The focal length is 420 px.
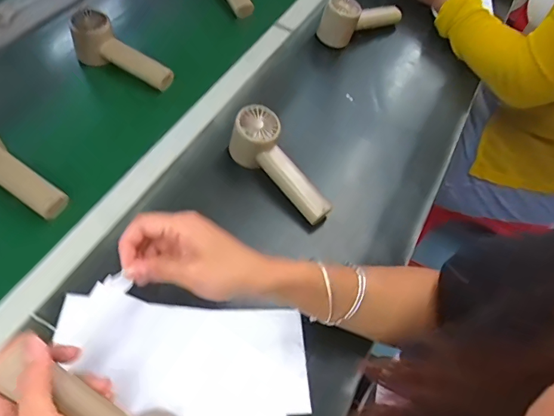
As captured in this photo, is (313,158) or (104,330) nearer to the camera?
(104,330)

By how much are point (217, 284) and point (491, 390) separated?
20.1cm

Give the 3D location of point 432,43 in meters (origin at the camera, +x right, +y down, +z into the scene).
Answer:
(0.261, -0.276, 0.723)

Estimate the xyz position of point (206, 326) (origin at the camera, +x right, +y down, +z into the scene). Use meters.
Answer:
(-0.070, 0.118, 0.421)

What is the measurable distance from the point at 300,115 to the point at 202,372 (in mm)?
624

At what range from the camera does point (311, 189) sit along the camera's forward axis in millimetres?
502

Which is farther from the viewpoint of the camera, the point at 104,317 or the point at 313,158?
the point at 313,158

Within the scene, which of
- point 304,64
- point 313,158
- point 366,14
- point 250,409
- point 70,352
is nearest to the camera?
point 70,352

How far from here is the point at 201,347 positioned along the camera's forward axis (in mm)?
413

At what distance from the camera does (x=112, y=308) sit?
0.417 metres

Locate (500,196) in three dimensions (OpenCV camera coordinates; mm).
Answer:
(421, -21, 816)

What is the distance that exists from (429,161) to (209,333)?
0.587 meters

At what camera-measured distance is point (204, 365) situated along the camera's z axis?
1.336 feet

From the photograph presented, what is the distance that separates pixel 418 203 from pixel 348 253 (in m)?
0.476

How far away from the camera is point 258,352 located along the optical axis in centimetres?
41.7

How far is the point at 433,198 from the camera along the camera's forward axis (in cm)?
90.0

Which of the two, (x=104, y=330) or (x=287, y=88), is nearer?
(x=104, y=330)

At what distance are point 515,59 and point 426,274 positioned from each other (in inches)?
19.48

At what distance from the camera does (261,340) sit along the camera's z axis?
1.382 ft

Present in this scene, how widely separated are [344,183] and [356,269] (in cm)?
60.6

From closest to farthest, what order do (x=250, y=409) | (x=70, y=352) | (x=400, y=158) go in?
(x=70, y=352) → (x=250, y=409) → (x=400, y=158)

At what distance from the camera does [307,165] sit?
1007 millimetres

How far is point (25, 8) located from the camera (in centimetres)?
66.1
